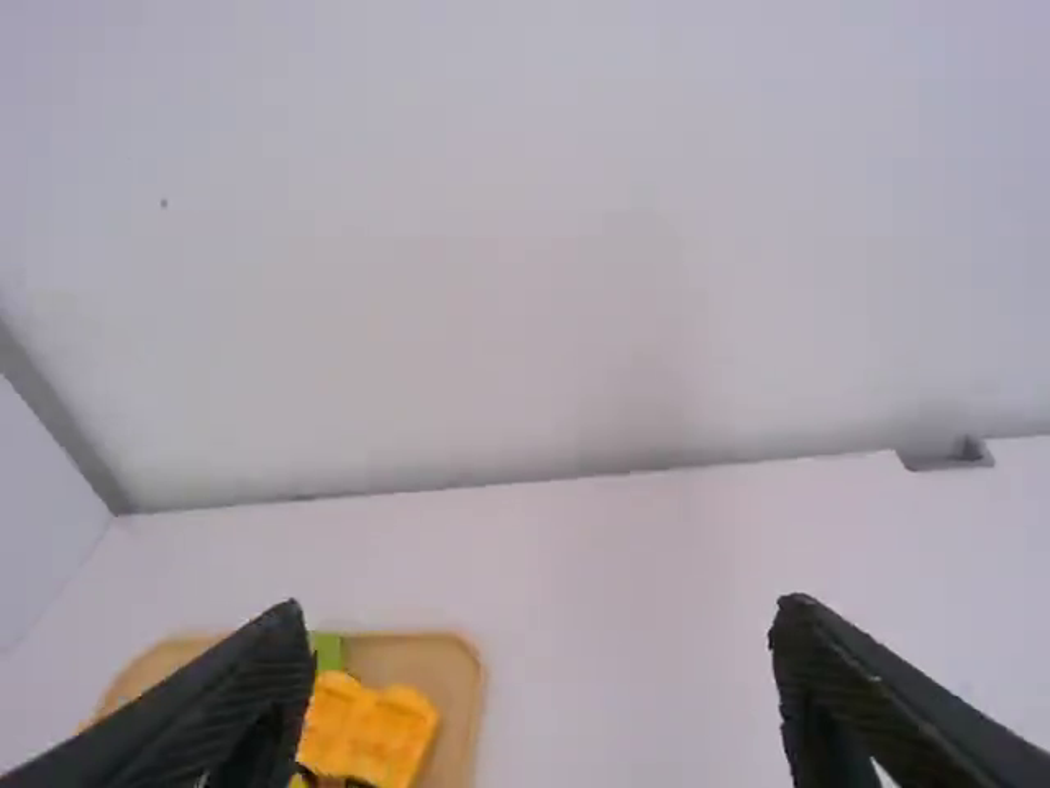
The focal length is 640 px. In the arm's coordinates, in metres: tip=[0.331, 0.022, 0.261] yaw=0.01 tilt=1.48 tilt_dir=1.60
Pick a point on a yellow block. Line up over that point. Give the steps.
Yellow block: at (374, 734)
Spot straight below the gripper: below the image
Error right in the image ≈ -0.142 m
Error up in the image ≈ 0.153 m
Image right, in the arm's axes = (cos(yaw), sin(yaw)) = (cos(0.01), sin(0.01)) = (1.000, 0.010)
Image up, in the arm's axes = (-sin(yaw), cos(yaw)) = (-0.010, 1.000)
Move = error right * image right + error up * image up = -0.142 * (1.000, 0.010) + 0.153 * (-0.010, 1.000) = (-0.144, 0.152) m
New position = tip + move = (0.331, 0.022) + (-0.144, 0.152) = (0.187, 0.174) m
Distance to move = sqrt((-0.144)^2 + 0.152^2) = 0.209 m
Already lined up (within 0.02 m)? 0.209 >= 0.02, so no
